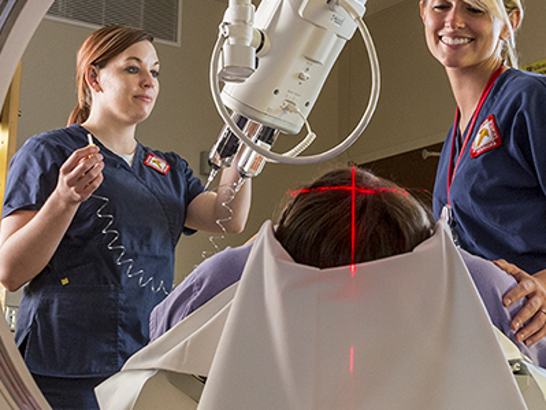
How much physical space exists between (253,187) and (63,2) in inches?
40.9

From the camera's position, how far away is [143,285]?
5.43ft

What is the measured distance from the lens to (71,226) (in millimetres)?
1610

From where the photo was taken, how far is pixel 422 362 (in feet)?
3.36

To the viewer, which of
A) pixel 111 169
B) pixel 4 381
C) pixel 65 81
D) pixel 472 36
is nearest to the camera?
pixel 4 381

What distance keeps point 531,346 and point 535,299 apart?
0.09 metres

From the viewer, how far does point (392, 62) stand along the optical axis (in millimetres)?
3807

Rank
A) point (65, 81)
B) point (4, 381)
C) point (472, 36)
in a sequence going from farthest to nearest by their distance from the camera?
1. point (65, 81)
2. point (472, 36)
3. point (4, 381)

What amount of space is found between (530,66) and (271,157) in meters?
2.30

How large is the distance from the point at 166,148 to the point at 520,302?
2.74 meters

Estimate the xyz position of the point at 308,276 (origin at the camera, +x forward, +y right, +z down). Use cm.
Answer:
(106, 4, 8)

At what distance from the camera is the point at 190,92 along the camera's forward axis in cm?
376

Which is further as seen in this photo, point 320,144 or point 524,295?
point 320,144

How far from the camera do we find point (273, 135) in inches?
48.0

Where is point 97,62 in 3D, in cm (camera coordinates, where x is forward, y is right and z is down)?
(189, -35, -29)

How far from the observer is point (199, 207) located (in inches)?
72.6

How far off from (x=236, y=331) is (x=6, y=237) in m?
0.71

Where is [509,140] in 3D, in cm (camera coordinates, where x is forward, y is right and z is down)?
(127, 34, -9)

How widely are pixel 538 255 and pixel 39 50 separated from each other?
2628 millimetres

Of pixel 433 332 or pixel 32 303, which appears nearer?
pixel 433 332

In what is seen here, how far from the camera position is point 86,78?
193cm

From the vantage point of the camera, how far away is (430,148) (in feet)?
12.0
